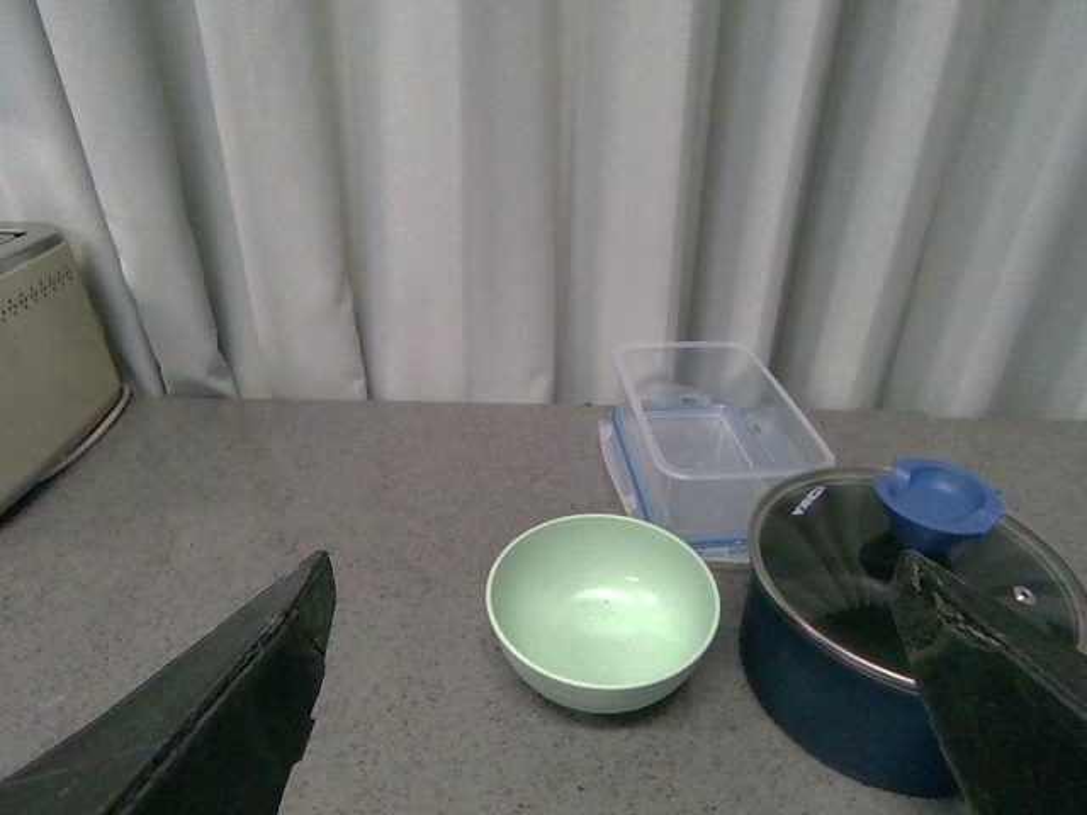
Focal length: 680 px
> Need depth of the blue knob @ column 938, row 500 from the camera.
34.3 centimeters
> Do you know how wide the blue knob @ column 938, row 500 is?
5.1 centimeters
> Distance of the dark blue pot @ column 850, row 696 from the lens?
32.4 centimeters
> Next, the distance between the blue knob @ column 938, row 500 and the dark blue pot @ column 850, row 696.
10.9 centimeters
